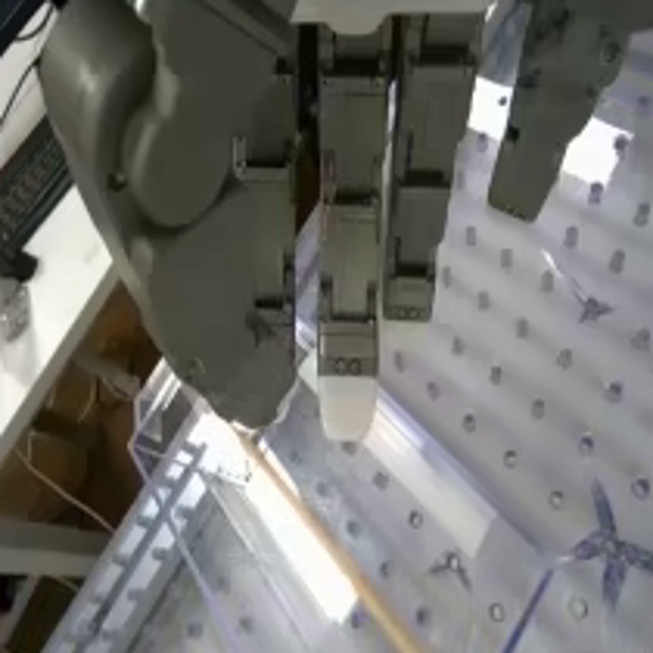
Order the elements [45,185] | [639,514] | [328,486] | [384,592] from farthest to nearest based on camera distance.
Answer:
[45,185] → [328,486] → [384,592] → [639,514]

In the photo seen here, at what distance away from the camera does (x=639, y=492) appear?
0.633 ft

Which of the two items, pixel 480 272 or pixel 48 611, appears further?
pixel 48 611

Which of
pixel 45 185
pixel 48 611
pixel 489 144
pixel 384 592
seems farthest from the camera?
pixel 48 611

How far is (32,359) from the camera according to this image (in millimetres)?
525

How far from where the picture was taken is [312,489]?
258mm

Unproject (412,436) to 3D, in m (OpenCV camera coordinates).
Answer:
(0.048, 0.046, 0.238)

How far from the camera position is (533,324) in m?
0.236

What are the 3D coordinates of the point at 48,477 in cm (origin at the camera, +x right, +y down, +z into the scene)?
(-93.3, 38.1, 142.9)

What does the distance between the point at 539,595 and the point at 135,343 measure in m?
1.589

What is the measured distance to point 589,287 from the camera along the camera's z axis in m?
0.230

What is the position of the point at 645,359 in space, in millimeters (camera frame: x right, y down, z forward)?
(158, 12, 208)

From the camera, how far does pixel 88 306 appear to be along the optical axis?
0.518 metres

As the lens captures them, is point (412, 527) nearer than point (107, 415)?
Yes

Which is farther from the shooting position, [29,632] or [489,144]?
[29,632]

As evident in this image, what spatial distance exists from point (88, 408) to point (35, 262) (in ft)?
3.312

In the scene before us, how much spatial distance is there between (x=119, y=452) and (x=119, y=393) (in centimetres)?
15.1

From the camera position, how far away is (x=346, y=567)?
0.771 feet

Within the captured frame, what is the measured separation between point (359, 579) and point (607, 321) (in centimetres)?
16.7

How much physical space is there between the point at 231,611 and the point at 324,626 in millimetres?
62

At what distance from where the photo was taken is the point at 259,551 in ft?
0.852

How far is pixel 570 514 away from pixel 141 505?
26.9 cm

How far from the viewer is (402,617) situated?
21.6cm
